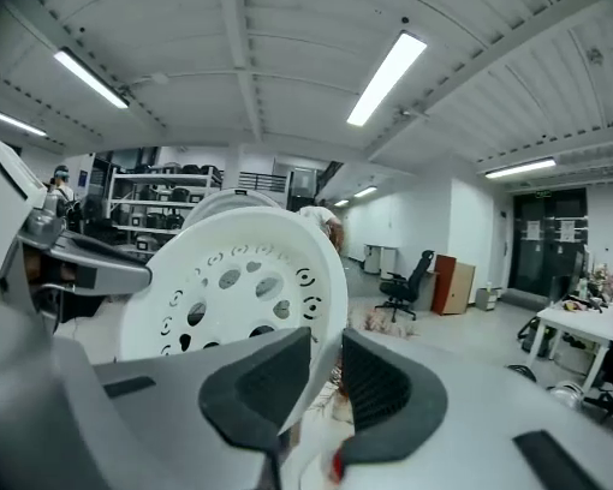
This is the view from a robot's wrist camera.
Query: What is the depth separation between the surface at (442, 123) and the surface at (307, 139), the farther of the two?
Result: around 125 cm
Query: Find the depth of the surface at (358, 95).
Result: around 172 cm
Query: Please report the distance between the lens and the surface at (415, 213).
Result: around 327 cm
Query: How far back from the lens is the surface at (273, 123)?
Result: around 259 cm
